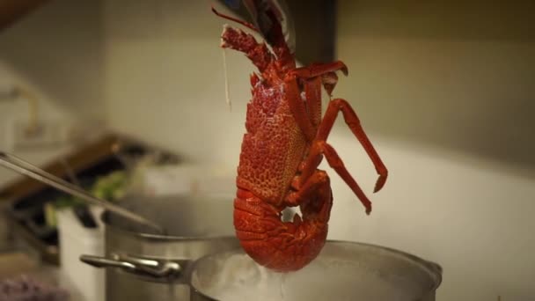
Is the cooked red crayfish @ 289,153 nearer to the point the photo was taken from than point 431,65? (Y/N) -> Y.
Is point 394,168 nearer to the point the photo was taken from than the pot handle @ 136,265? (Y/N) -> N.
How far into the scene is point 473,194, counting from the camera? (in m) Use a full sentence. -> The distance between the lens and point 473,194 is 1.347 m.
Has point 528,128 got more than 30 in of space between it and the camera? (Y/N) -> Y.
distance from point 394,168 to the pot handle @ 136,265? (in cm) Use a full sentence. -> The real-world distance between point 394,168 and the pot handle @ 136,265 is approximately 39.4 cm.
